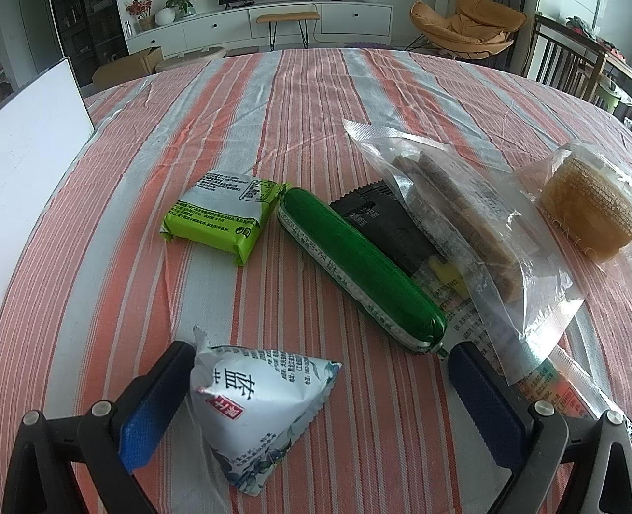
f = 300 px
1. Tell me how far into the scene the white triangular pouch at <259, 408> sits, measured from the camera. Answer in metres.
0.076 metres
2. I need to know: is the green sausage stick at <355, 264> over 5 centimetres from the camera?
yes
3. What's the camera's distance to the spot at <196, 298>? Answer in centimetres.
13.1 centimetres
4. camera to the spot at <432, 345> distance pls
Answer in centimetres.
10.2 centimetres
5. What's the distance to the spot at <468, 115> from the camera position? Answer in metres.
0.245 metres
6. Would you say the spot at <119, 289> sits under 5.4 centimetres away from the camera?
no
